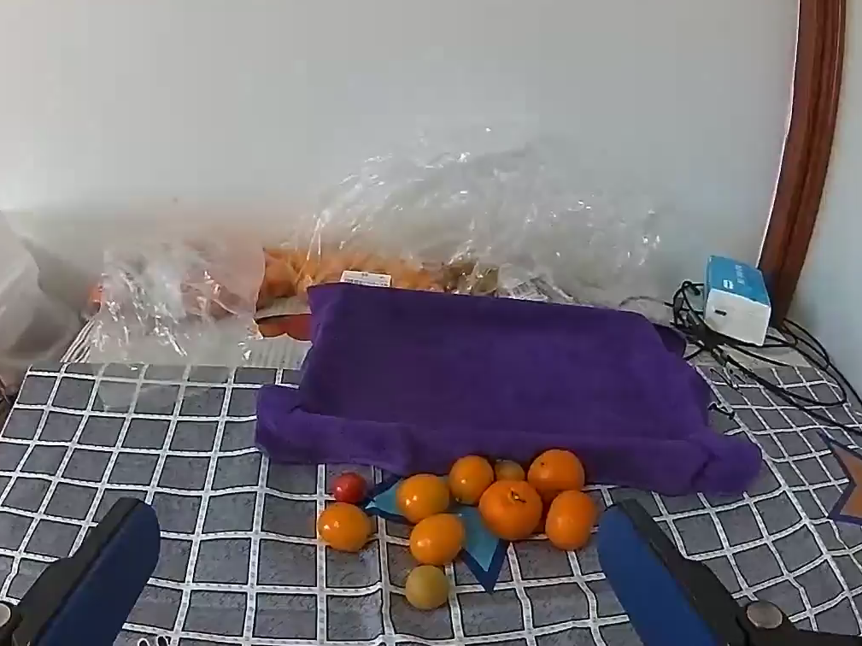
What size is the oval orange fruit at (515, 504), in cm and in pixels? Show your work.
Physical span ≈ 3.9 cm
Opposite edges: (490, 530), (533, 487)
Span in the image = √((533 - 490)² + (530 - 487)²) = 61 px
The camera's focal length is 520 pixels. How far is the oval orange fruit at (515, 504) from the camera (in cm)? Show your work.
Depth = focal length · physical span / span in the image = 520 · 3.9 / 61 = 33.2 cm
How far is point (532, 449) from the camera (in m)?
0.363
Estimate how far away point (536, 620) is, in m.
0.274
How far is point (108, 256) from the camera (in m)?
0.518
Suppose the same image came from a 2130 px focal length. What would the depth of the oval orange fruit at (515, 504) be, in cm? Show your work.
Depth = focal length · physical span / span in the image = 2130 · 3.9 / 61 = 136.2 cm
